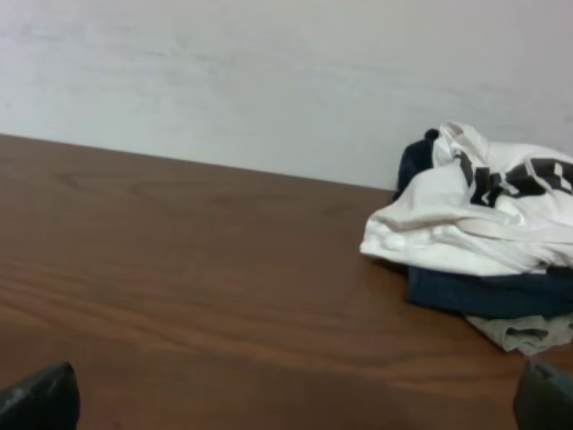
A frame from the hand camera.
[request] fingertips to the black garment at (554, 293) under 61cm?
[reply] Yes
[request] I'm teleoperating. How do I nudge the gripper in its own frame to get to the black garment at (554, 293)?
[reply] Right: 21.1cm, down: 12.1cm, forward: 23.7cm
